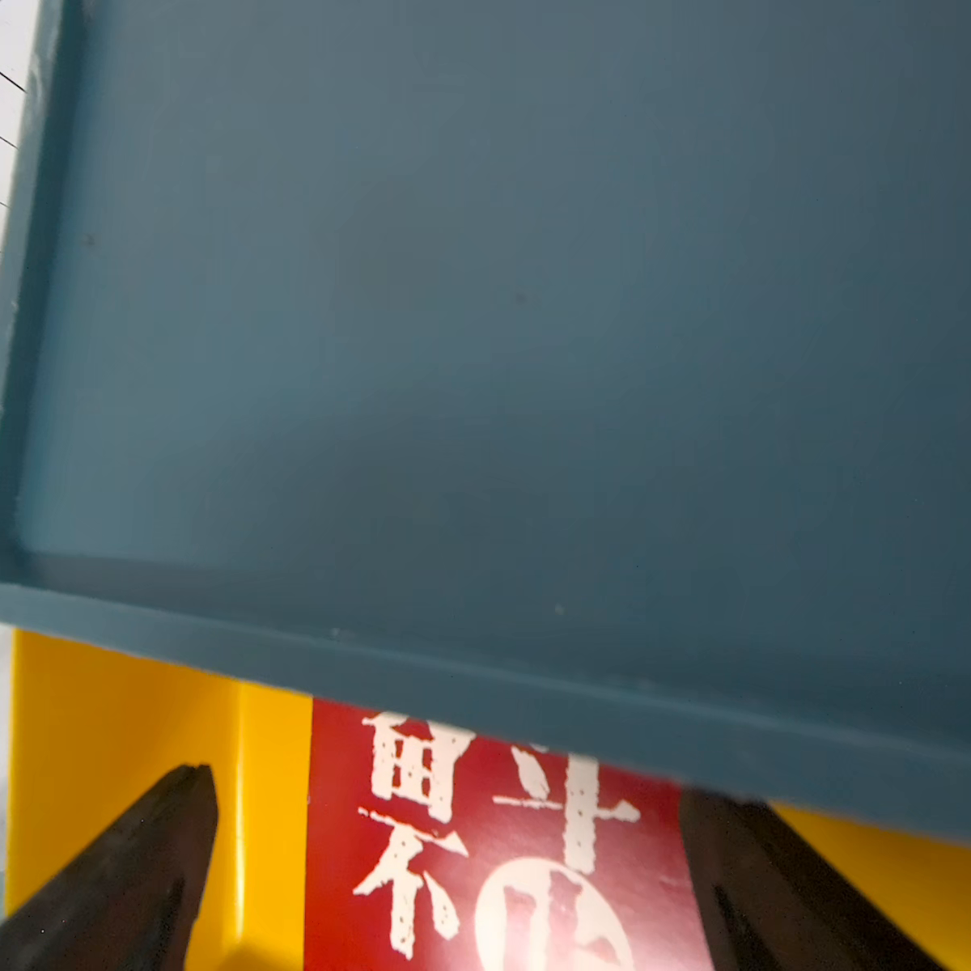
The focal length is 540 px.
how far to strafe and how far to raise or lower to aim at the postcard located at <486, 864>
Use millimetres. No need to be exact. Leave out the unit. Use signs: + is right and up.
=> (9, -40)
How far does the arm still need to advance before the fingertips are even with the postcard located at <486, 864> in millimetres? No need to be exact. Leave out the unit.
=> 13
